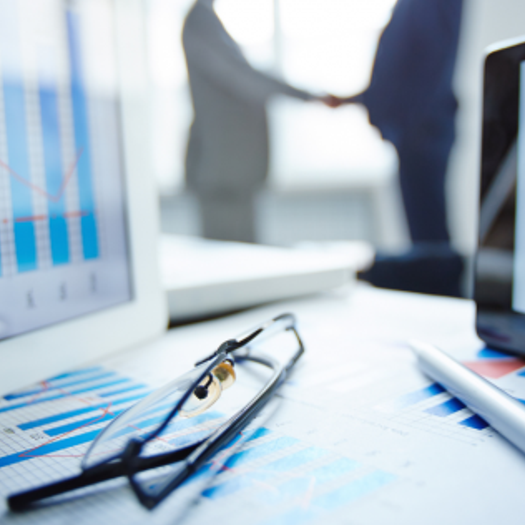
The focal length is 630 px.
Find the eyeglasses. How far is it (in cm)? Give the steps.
Pixel: (183, 417)
Edge pixels: (14, 510), (299, 338)
Size in the image = √((299 - 14)² + (510 - 338)²) = 333 px
Actual size ≈ 12.4 cm
Depth = focal length × actual size / size in the image = 630 × 12.4 / 333 = 23.5 cm
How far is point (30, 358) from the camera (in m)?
0.278
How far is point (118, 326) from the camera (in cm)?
32.6
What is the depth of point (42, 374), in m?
0.284
